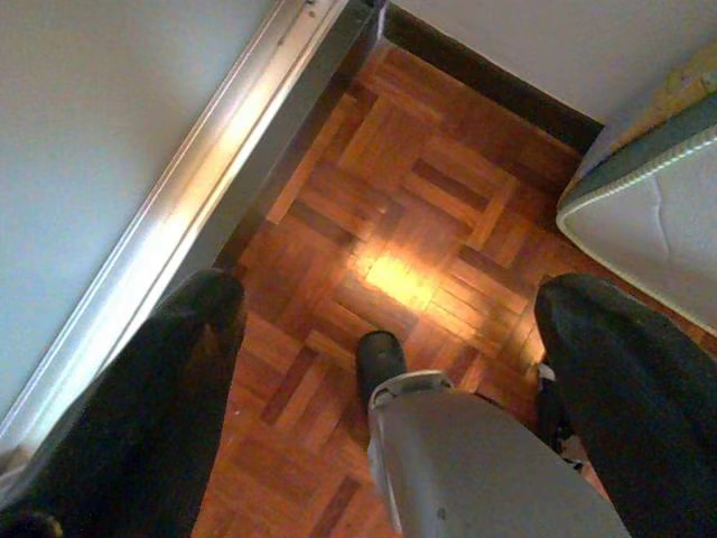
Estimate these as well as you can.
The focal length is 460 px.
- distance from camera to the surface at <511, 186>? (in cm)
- approximately 67.1 cm
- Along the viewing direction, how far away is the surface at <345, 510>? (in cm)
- approximately 61.9 cm
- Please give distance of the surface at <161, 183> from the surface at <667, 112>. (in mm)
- approximately 519 mm
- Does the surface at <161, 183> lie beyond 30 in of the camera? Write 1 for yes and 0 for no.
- 0
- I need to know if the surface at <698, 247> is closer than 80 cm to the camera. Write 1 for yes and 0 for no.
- 1
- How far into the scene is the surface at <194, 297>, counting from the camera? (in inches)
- approximately 3.3 in
